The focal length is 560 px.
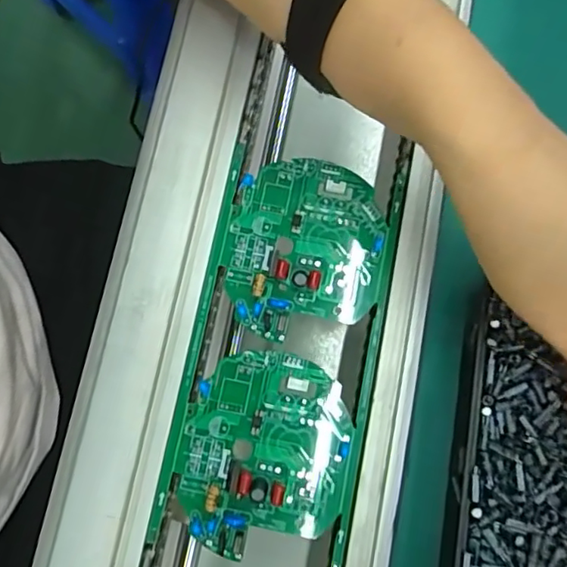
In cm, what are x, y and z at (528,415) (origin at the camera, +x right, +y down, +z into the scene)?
(11.2, 6.0, 25.5)

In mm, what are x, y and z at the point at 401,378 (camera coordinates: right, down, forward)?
(60, 48, 282)

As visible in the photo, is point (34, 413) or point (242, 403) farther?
point (34, 413)

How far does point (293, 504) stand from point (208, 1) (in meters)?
0.27

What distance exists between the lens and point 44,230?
0.51 meters

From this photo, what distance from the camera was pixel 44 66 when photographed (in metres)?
1.12

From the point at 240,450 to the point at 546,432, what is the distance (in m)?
0.14

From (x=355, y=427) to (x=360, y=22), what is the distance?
0.19 meters

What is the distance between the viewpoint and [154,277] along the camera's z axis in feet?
0.94

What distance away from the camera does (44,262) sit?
20.00 inches

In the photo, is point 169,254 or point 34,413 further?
point 34,413

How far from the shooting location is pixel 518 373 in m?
0.26

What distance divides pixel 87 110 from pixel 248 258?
3.305 feet

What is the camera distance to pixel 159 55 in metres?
0.90

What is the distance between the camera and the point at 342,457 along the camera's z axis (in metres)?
0.28

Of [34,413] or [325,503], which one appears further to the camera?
[34,413]

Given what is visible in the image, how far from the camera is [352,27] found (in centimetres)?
20.0

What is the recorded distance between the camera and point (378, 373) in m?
0.28

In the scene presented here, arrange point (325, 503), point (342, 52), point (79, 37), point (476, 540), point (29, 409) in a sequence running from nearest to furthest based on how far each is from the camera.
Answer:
point (342, 52) → point (476, 540) → point (325, 503) → point (29, 409) → point (79, 37)

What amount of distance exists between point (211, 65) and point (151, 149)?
59 mm

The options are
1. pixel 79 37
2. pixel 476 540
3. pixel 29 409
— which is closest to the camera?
pixel 476 540

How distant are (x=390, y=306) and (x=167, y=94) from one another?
167mm

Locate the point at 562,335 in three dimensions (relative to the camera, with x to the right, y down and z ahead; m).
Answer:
(0.096, 0.018, 0.190)
